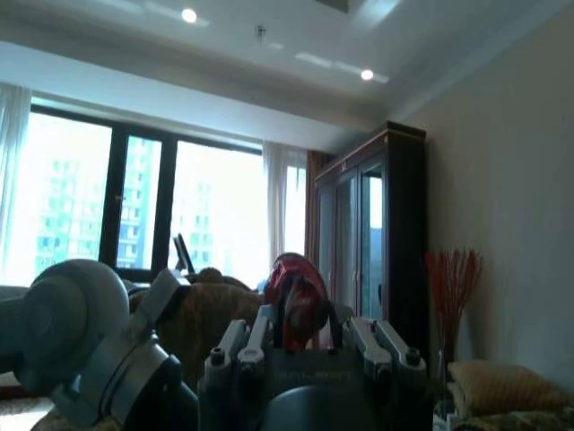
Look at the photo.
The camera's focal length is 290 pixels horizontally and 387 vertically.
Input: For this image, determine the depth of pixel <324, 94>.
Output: About 3.12 m from the camera.
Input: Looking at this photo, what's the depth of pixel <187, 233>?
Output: The camera is 3.72 m from pixel <187, 233>.
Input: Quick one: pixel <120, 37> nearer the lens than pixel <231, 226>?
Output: yes
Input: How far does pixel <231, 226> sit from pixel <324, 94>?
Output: About 1.75 m, straight-line.
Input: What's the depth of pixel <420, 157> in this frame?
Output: Somewhere near 2.57 m.
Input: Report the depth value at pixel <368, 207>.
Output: Somewhere near 2.73 m.
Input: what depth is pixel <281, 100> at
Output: Estimated at 2.99 m.
